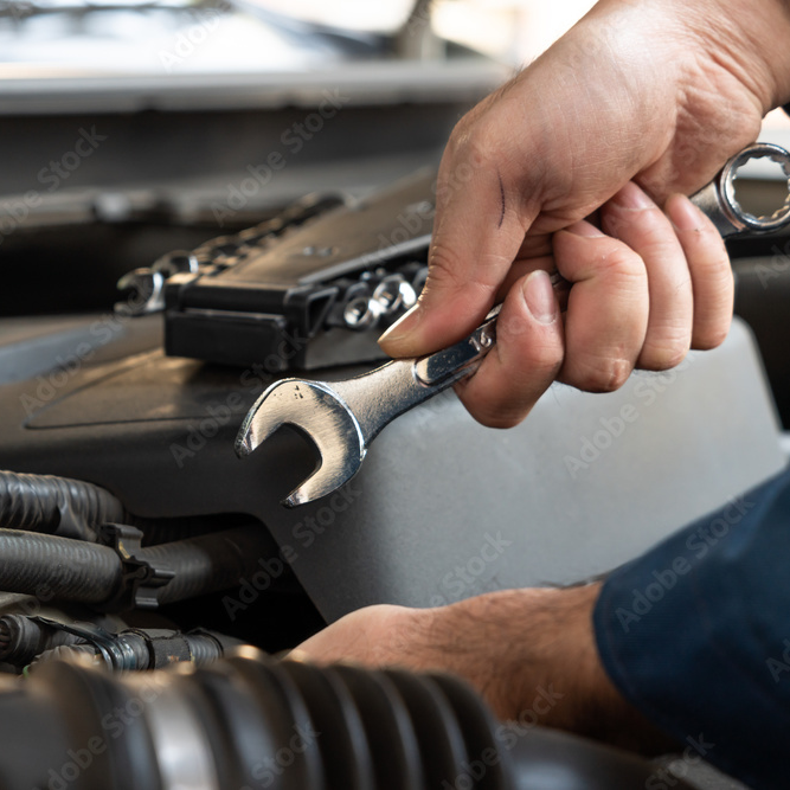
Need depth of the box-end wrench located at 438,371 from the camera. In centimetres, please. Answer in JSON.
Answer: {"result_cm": 57.1}
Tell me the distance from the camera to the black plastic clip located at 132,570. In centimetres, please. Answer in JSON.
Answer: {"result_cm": 53.8}
